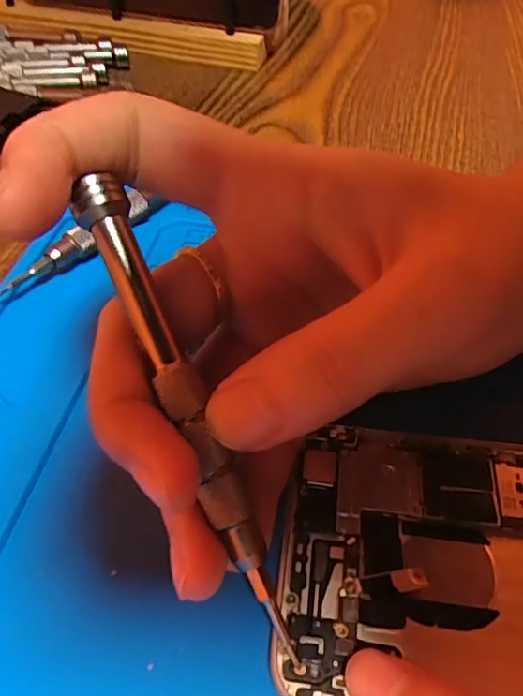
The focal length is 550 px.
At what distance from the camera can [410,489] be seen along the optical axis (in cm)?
13.3

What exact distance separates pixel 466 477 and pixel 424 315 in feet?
0.19

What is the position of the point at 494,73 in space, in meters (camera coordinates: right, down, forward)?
(0.138, -0.162, 0.322)

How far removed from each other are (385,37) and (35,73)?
0.690ft

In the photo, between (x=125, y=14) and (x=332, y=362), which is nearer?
(x=332, y=362)

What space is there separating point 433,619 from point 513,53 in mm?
357

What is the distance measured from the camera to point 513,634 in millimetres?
114

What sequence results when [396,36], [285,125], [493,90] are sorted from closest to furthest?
1. [285,125]
2. [493,90]
3. [396,36]

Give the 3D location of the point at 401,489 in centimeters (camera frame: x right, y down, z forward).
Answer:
(3.5, 3.5, 13.3)

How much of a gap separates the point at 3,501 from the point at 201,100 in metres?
0.23

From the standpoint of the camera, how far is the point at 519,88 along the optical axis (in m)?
0.31

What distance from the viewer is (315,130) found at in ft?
0.88

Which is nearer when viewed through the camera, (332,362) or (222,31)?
(332,362)

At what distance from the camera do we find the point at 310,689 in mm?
105

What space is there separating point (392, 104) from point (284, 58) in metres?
0.08

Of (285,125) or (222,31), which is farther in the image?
(222,31)

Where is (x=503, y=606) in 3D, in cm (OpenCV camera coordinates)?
(5.4, 5.7, 11.8)

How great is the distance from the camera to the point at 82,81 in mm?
281

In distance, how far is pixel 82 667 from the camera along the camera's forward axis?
0.11m

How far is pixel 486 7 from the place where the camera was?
0.40 metres

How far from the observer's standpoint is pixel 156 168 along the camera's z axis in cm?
11.3

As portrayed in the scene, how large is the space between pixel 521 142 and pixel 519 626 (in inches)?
9.21

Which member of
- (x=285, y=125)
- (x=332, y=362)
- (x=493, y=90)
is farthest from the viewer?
(x=493, y=90)
